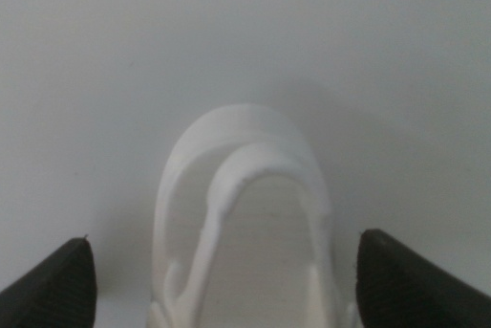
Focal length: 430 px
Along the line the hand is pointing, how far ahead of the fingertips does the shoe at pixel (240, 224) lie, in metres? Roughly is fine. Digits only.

0.02

